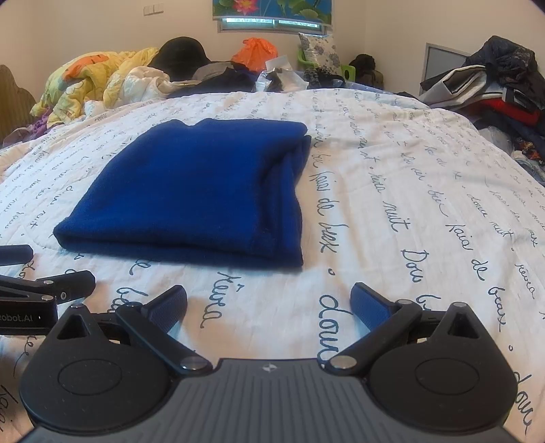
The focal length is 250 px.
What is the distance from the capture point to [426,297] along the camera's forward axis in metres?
0.14

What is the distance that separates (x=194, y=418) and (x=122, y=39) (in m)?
2.39

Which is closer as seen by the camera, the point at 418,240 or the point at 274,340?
the point at 274,340

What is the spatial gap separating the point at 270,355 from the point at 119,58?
123.7cm

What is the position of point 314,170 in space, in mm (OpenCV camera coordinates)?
(48, -62, 263)

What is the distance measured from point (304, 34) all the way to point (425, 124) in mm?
2078

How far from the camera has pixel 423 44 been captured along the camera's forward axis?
151.8 centimetres

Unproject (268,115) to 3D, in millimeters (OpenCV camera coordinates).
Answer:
(-2, -223, 463)

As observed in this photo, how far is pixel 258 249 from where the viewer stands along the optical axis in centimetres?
15.7

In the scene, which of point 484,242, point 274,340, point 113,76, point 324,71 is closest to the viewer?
point 274,340

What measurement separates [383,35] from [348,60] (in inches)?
20.40

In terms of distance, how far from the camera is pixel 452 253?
16.8 cm

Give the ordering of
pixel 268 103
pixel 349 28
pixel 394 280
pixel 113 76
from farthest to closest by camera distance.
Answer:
pixel 349 28, pixel 113 76, pixel 268 103, pixel 394 280

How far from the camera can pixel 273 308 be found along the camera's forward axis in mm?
141

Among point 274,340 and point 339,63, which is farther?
point 339,63

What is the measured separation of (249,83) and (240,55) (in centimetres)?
76.1

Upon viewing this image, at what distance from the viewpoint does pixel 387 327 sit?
0.228 ft

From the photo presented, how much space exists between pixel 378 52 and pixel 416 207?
2.81 metres

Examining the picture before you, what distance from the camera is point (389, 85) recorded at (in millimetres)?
2108

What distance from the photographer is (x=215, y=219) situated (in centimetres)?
16.8

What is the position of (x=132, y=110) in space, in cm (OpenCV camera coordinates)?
(-40.4, -34.9, 60.9)

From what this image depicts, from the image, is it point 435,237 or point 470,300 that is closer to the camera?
point 470,300

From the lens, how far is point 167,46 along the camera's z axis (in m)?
0.81
